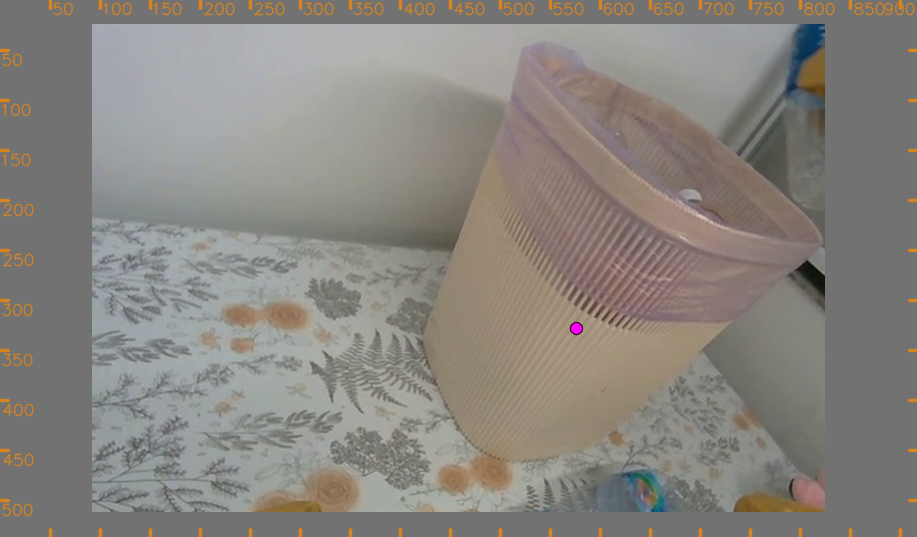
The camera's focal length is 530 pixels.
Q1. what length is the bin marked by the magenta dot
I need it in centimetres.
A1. Looks like 37.0 cm.

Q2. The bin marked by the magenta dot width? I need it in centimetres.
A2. Approximately 24.8 cm.

